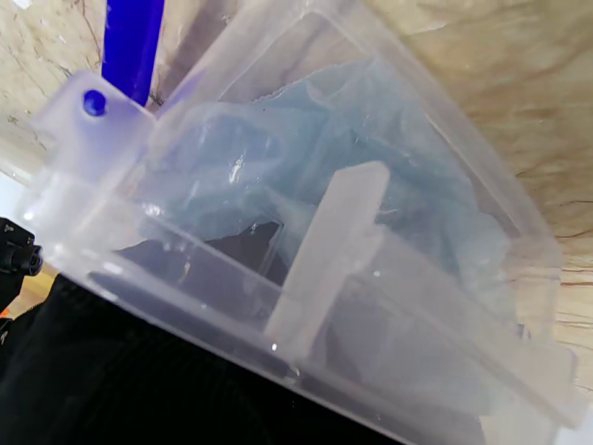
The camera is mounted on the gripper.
the point at x=359, y=47 distance from viewpoint: 8.1 cm
distant one of the point at x=567, y=209, the point at x=558, y=270: The point at x=558, y=270
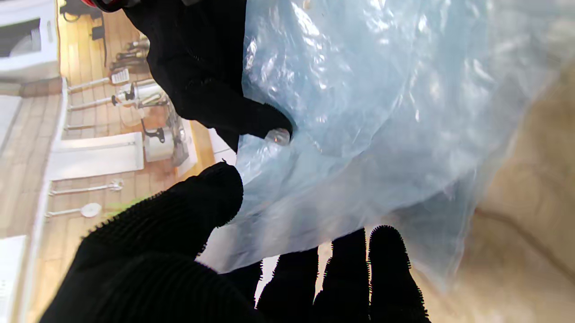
the point at x=270, y=98 distance from viewpoint: 15.9 cm
distant one of the point at x=28, y=264, the point at x=516, y=212: The point at x=28, y=264
